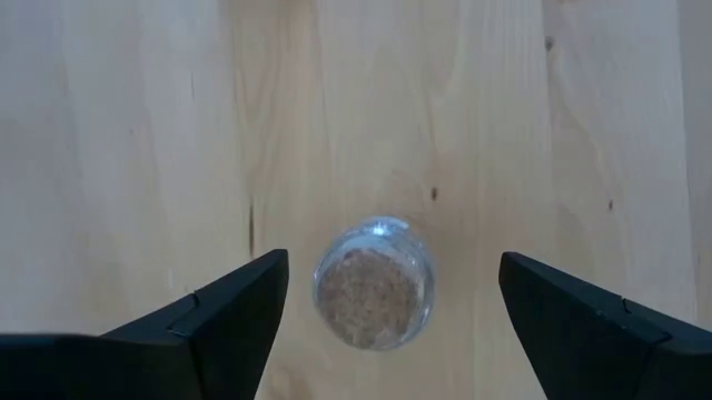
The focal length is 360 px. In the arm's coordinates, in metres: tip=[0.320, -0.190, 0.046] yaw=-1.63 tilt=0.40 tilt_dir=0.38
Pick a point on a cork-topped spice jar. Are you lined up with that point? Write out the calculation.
Cork-topped spice jar: pixel (373, 282)
Spot straight below the gripper: (392, 266)
Gap right in the image ≈ -0.005 m
Gap up in the image ≈ -0.003 m
Image right, in the arm's axes = (cos(yaw), sin(yaw)) = (cos(-1.63), sin(-1.63)) = (-0.059, -0.998)
Image up, in the arm's axes = (-sin(yaw), cos(yaw)) = (0.998, -0.059)
Move = gap right × image right + gap up × image up = -0.005 × (-0.059, -0.998) + (-0.003) × (0.998, -0.059) = (-0.003, 0.005) m
Goal = tip + move = (0.320, -0.190) + (-0.003, 0.005) = (0.317, -0.185) m
Distance to move = √((-0.003)² + 0.005²) = 0.006 m
Lined up (within 0.02 m)? 0.006 < 0.02, so yes
